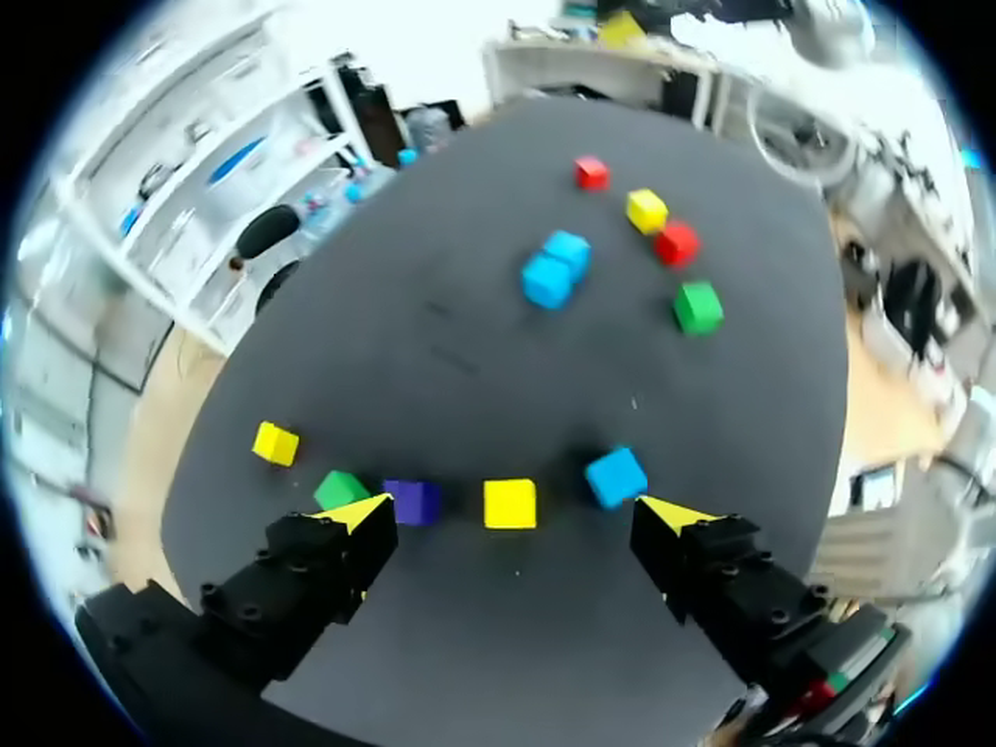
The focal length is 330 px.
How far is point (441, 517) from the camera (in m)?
0.22
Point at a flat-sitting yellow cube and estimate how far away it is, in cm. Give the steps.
Location: (509, 501)
Edges: (484, 504), (536, 504)
Size in the image = 536 - 484 = 52 px
True size ≈ 3.2 cm
Depth = focal length * true size / size in the image = 330 * 3.2 / 52 = 20.3 cm
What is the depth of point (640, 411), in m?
0.24
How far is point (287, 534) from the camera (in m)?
0.06
